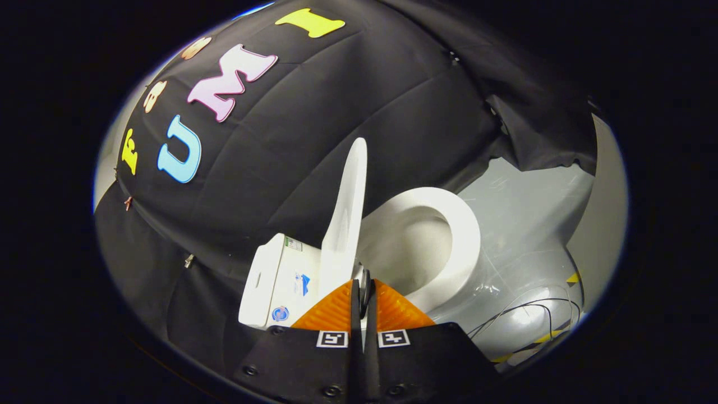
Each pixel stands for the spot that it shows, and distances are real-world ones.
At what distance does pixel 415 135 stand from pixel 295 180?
0.58 m

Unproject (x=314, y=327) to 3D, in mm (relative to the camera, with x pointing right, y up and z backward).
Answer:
(-27, -77, -73)

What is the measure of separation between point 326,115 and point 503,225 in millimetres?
1005

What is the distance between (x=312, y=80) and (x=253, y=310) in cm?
88.4

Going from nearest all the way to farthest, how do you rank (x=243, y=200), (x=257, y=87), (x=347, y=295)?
1. (x=347, y=295)
2. (x=257, y=87)
3. (x=243, y=200)

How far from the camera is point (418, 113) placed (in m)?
0.66

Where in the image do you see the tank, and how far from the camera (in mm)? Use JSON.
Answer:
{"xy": [269, 280], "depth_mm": 414}

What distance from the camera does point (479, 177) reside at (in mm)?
1037

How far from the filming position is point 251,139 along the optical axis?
1.885ft

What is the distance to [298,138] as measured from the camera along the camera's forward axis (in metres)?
0.63

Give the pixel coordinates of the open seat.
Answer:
(463,241)

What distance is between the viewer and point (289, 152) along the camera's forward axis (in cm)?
66.1

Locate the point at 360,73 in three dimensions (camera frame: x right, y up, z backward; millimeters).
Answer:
(-12, 575, -506)

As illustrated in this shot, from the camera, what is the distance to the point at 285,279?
456 mm

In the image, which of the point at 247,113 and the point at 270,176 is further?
the point at 270,176

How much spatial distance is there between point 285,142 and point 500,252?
3.573 feet

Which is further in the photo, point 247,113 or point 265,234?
point 265,234

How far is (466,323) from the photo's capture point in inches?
18.76

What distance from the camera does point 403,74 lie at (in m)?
0.53
